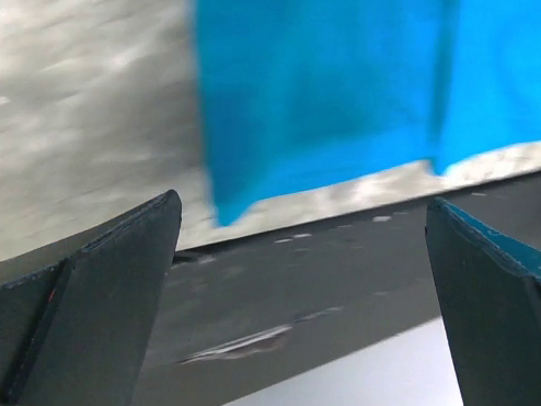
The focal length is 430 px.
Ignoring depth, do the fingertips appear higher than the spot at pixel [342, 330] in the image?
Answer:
Yes.
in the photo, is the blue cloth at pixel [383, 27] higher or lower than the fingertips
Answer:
Higher.
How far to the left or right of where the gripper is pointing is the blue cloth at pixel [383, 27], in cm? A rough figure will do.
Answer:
3 cm right.
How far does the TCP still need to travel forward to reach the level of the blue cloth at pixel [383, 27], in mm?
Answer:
87 mm.
